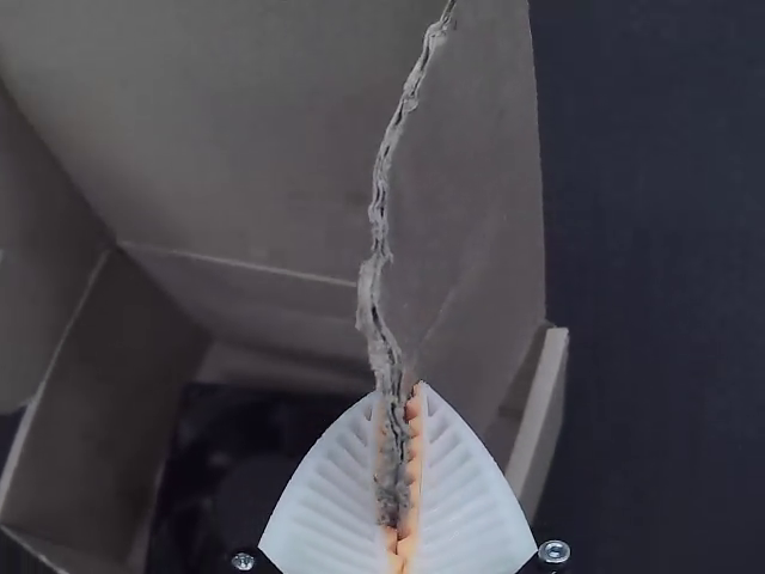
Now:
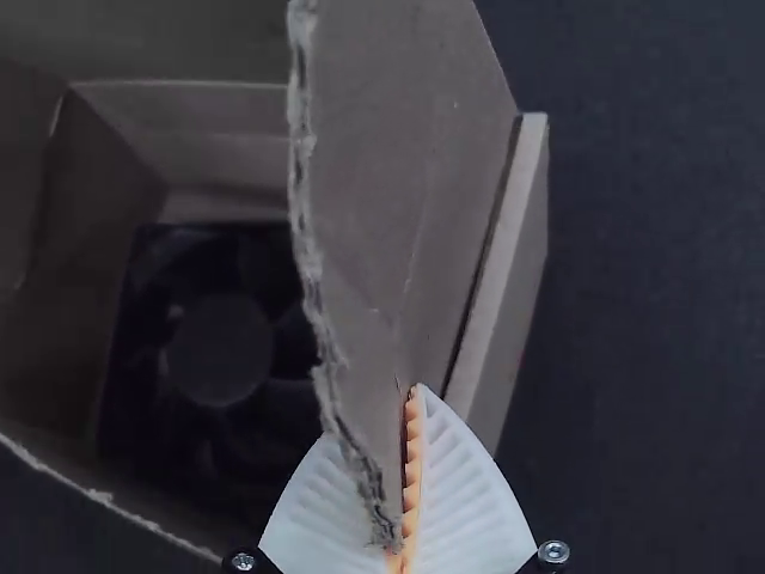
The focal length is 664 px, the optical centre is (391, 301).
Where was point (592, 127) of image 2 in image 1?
[611, 298]
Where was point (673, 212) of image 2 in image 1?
[681, 382]
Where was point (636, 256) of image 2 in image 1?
[643, 426]
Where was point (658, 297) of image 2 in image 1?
[660, 464]
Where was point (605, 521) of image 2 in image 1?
out of view
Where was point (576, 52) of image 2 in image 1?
[601, 216]
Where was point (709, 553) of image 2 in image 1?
out of view
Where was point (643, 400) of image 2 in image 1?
[640, 555]
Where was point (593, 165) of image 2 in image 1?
[610, 338]
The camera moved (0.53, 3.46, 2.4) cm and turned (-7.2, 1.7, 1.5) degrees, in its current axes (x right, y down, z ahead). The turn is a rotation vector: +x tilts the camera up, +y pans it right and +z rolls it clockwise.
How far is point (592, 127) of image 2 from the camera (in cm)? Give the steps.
Match in image 1: (611, 298)
Lens distortion: too large to triangulate
Estimated depth ≈ 26.1 cm
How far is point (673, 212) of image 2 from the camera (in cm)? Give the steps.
Match in image 1: (681, 382)
Lens distortion: too large to triangulate
Estimated depth ≈ 24.0 cm
